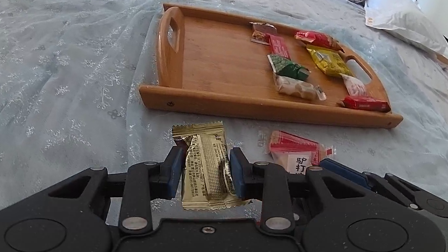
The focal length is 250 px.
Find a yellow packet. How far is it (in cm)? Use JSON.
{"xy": [328, 60], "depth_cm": 39.0}
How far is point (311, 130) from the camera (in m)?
0.267
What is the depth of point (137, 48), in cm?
30.8
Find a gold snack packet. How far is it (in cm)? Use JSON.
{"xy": [206, 180], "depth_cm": 14.0}
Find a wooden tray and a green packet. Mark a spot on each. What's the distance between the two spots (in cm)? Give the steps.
Wooden tray: at (213, 70), depth ≈ 31.1 cm
Green packet: at (283, 66), depth ≈ 31.4 cm
Offset in the image plane ≈ 9.3 cm
Depth offset = 31.4 - 31.1 = 0.3 cm
Straight-line distance = √(offset in the image plane² + depth offset²) = √(9.3² + 0.3²) = 9.3 cm
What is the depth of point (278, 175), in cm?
9.2
